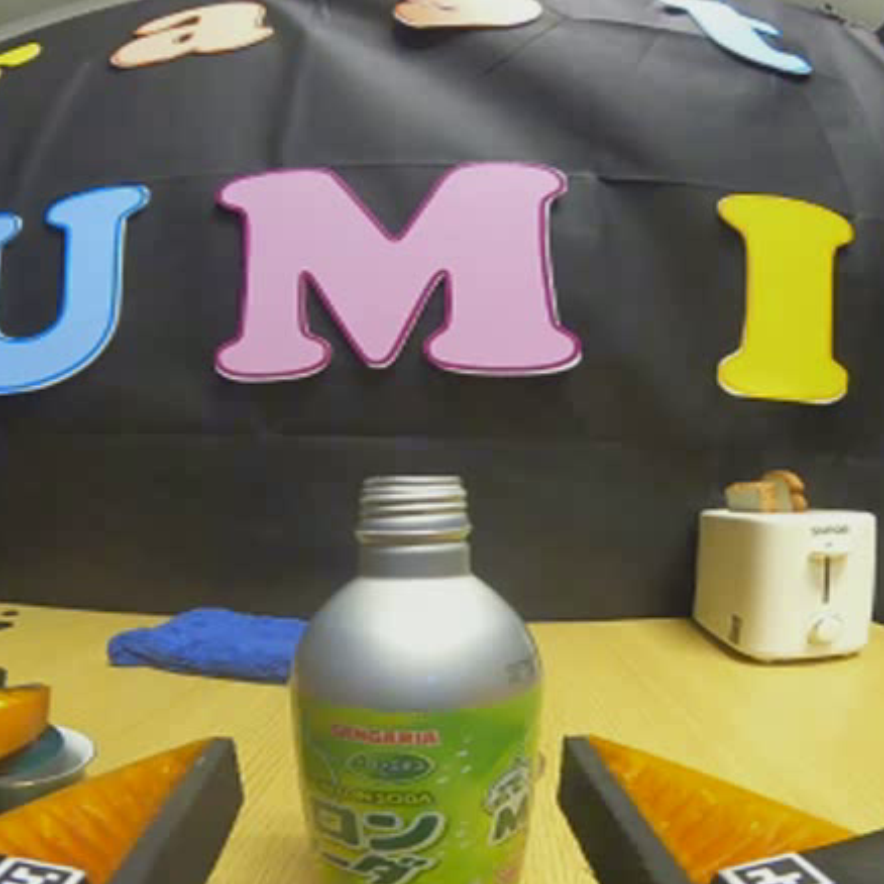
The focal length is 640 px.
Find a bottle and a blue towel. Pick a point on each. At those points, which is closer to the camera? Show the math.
Bottle: pixel (418, 652), depth ≈ 14.6 cm
Blue towel: pixel (210, 642), depth ≈ 56.1 cm
Comparison: 14.6 < 56.1
Answer: bottle
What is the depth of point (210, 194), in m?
0.581
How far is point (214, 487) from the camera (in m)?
0.654
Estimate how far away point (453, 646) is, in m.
0.147
